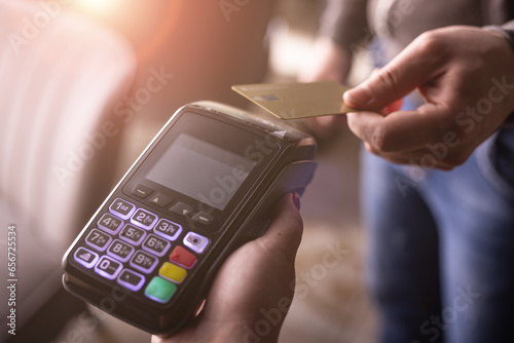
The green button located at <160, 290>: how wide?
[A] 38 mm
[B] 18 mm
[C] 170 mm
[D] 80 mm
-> B
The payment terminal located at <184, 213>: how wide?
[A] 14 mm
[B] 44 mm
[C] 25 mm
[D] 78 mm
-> D
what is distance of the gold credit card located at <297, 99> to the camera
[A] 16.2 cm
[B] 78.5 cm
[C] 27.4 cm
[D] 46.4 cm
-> D
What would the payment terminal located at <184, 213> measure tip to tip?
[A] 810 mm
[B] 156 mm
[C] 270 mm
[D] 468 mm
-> B
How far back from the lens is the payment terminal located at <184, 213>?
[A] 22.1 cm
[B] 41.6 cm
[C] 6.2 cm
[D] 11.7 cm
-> B
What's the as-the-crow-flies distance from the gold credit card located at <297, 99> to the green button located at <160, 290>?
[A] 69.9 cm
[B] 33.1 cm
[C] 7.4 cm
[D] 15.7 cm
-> D
